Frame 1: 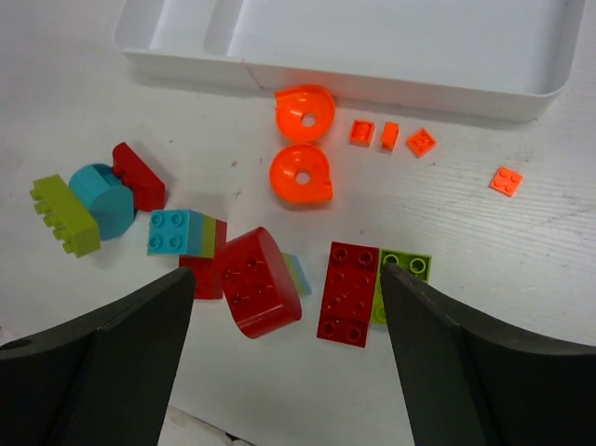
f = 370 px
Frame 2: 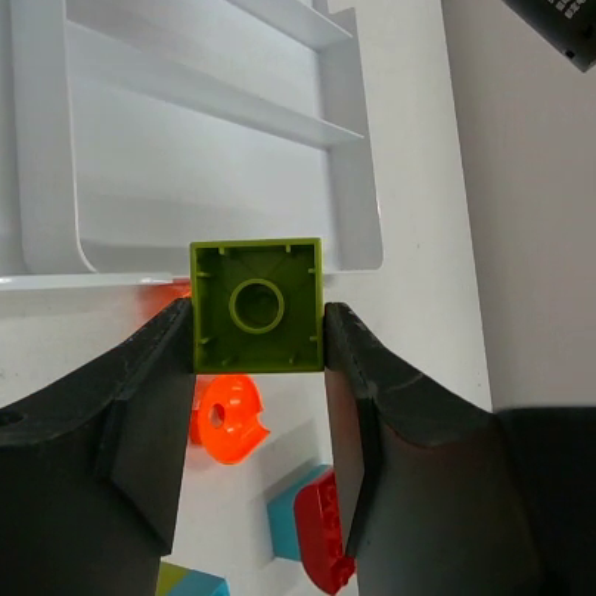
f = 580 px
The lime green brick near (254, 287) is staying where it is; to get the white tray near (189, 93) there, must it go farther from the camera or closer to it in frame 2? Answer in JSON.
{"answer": "closer"}
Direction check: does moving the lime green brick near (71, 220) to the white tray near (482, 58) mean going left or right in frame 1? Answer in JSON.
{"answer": "right"}
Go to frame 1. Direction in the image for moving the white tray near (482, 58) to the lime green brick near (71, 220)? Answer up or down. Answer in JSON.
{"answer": "down"}
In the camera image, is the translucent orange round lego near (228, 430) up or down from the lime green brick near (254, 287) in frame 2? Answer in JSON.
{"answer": "down"}
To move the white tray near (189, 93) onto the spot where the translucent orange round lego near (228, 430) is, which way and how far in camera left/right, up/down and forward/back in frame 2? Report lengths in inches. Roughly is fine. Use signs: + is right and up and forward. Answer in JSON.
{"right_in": 1, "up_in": -7, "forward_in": 0}
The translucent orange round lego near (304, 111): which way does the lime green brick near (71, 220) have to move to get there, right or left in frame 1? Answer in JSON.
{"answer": "right"}
